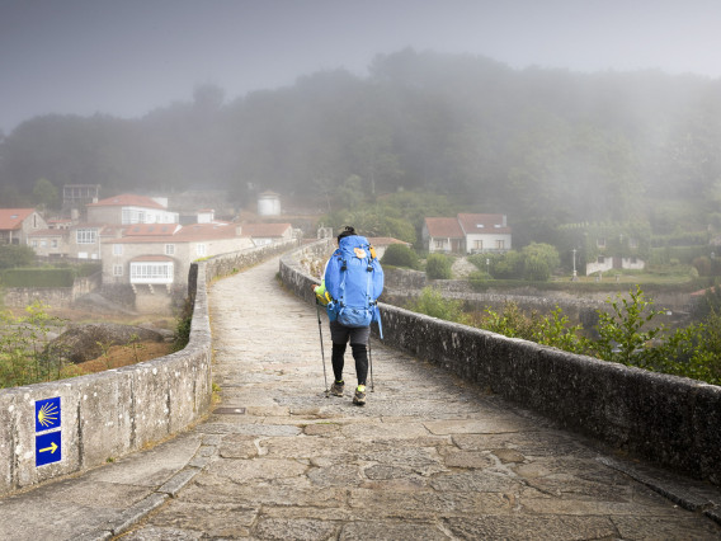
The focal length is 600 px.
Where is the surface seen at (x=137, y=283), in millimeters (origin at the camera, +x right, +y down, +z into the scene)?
(-22748, 1367, 60854)

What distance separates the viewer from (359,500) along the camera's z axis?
10.9 feet

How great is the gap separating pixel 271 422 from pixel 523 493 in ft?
7.86

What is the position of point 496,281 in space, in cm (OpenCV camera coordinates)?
(1298, 103, 5768)

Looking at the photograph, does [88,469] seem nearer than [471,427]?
Yes

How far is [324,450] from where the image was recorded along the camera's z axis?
431cm

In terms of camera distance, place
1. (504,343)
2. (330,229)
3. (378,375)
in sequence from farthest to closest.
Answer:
(330,229)
(378,375)
(504,343)

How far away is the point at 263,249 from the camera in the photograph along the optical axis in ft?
102

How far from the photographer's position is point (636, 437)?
3977 millimetres

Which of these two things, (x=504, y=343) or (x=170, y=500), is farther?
(x=504, y=343)

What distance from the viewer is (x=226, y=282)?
67.0 ft

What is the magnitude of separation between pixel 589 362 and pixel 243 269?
21.7 meters

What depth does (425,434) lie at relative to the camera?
472 centimetres

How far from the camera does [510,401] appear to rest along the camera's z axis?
5751 mm

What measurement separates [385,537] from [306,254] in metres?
26.4

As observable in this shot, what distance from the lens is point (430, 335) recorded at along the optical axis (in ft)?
26.6

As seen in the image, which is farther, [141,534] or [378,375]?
[378,375]

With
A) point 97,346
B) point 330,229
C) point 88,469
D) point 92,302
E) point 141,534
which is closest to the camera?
point 141,534

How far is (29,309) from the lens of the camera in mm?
6615

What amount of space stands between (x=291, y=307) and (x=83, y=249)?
68.1 metres

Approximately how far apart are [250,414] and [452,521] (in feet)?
9.12

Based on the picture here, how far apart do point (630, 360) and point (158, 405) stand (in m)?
4.69

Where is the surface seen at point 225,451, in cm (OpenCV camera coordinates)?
(-96, 129, 425)
